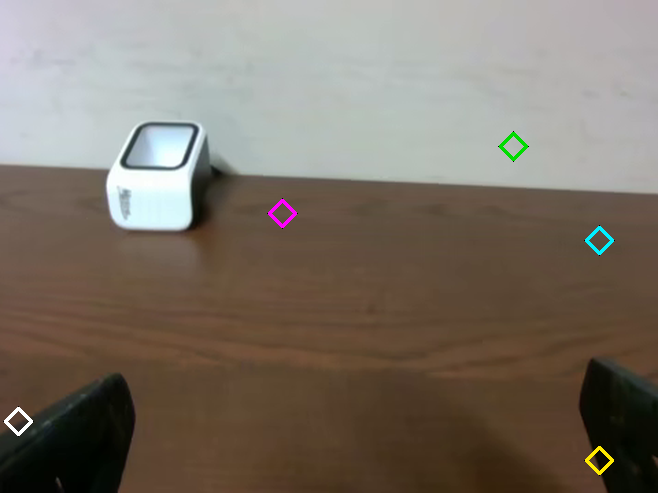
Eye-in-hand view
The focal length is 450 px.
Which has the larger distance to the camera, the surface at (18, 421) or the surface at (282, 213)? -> the surface at (282, 213)
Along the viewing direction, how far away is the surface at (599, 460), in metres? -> 0.087 m
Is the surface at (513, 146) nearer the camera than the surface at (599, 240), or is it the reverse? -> the surface at (599, 240)
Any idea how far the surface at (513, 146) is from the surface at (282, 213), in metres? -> 0.312 m
